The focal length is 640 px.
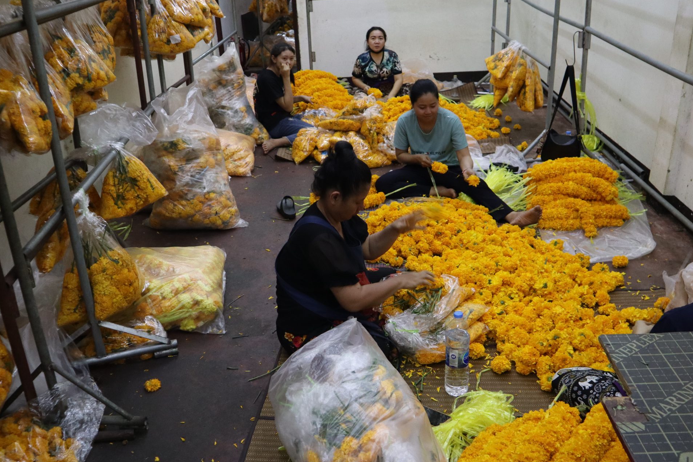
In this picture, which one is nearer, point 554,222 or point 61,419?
point 61,419

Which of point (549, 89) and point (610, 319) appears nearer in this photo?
point (610, 319)

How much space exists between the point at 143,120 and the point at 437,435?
8.03 feet

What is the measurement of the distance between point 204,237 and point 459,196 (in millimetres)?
1946

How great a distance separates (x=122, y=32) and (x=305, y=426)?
3249 mm

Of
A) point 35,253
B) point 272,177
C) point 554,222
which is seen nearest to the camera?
point 35,253

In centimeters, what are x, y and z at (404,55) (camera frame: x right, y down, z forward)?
(84, -253, 921)

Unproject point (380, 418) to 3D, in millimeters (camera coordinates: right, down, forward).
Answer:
(114, 637, 2144)

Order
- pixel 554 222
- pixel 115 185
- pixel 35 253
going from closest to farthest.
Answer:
pixel 35 253, pixel 115 185, pixel 554 222

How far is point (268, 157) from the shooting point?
644cm

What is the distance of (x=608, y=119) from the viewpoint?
6172 mm

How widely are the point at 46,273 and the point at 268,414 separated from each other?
1346 millimetres

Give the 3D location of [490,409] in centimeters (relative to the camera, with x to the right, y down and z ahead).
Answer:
(59, 73, 258)

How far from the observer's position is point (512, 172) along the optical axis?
547 cm

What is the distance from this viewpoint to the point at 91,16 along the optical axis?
3.47 m

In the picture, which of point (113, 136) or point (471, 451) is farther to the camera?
point (113, 136)

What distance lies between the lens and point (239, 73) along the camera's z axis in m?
6.45

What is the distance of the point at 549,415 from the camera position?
2261mm

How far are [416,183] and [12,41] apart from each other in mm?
2962

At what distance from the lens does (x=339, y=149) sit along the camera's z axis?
273 cm

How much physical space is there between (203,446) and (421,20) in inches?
300

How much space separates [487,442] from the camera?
7.52ft

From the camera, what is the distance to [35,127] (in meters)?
2.43
